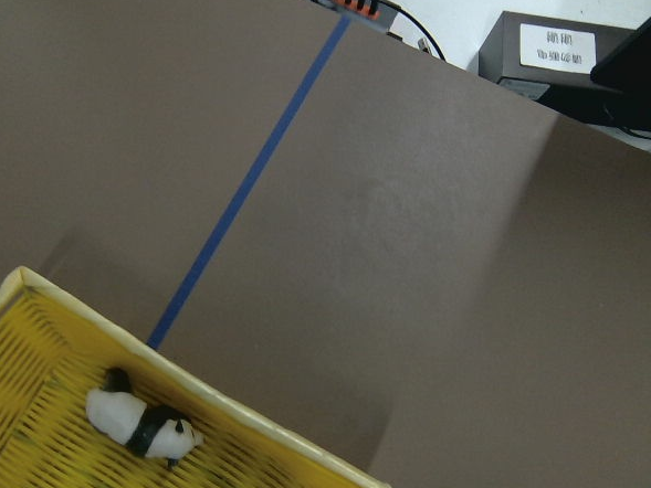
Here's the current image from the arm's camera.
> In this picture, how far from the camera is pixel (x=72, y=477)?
35.8 cm or so.
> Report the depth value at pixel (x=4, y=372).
34.2 cm, roughly.
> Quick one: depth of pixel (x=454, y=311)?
42.3 cm, roughly.
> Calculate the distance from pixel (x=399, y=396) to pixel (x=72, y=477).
Looks like 24.7 cm.
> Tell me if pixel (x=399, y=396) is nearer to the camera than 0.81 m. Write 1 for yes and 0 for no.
1
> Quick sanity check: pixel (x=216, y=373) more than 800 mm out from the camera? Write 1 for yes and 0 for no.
0
